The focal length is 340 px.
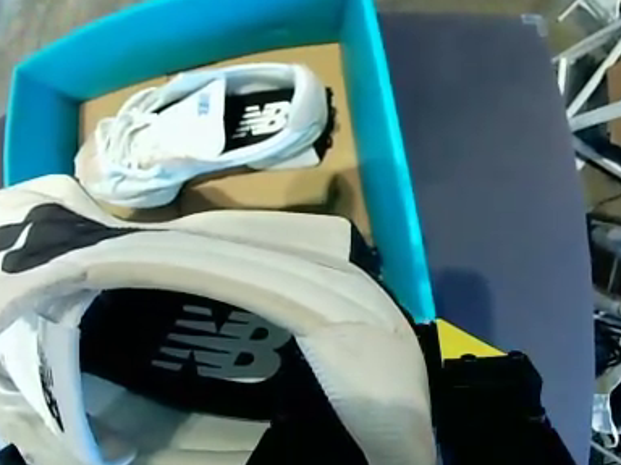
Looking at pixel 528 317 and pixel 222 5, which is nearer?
pixel 222 5

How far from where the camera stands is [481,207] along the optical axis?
372 mm

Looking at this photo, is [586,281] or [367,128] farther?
[586,281]

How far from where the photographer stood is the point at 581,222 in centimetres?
37.5

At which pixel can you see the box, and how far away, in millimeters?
[393,171], 237 millimeters

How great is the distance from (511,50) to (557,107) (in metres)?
0.11

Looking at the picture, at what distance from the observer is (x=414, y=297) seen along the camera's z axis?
0.25m

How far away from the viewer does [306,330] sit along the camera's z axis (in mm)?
76

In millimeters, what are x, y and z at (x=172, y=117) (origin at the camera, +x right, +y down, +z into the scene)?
(-130, -96, 277)

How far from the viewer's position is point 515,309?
37.7cm

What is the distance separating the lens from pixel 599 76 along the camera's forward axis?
2.532ft

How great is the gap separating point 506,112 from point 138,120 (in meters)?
0.43

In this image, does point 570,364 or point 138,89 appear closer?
point 138,89

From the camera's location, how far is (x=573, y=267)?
14.85 inches

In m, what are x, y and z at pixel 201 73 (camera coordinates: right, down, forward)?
(-0.098, -0.124, 0.250)

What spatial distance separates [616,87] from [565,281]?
89.3 centimetres

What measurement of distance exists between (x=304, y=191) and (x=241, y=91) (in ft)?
0.41

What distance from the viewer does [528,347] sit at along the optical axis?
1.248ft
